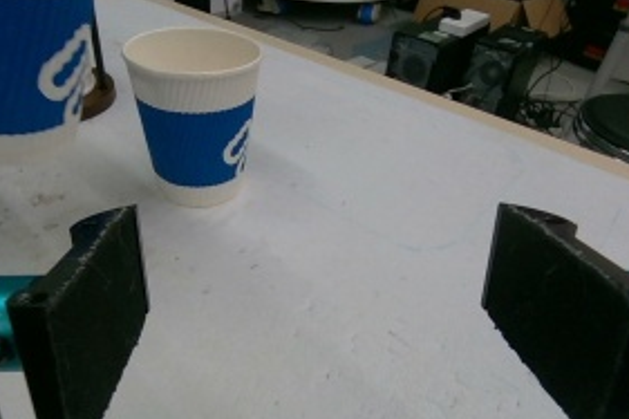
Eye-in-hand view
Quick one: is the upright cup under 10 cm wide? yep
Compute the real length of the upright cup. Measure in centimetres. approx. 11.0 cm
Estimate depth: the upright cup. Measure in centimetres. approx. 26.5 cm
